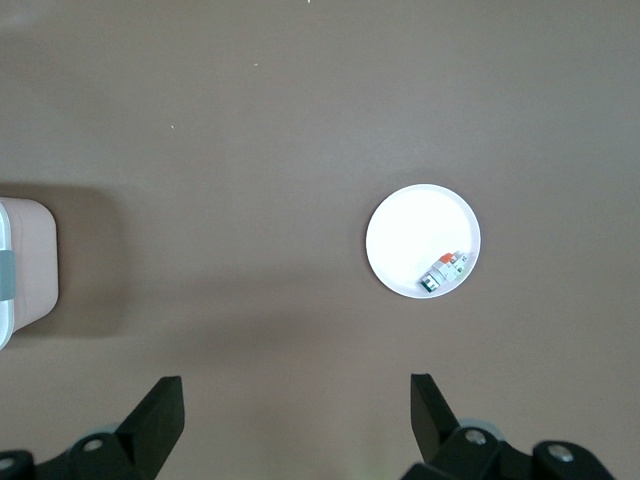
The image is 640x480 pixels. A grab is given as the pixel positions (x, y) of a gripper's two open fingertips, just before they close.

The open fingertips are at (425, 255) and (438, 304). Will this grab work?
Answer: Yes

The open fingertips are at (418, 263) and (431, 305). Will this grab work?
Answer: Yes

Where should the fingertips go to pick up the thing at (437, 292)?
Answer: [[435, 205], [444, 182]]

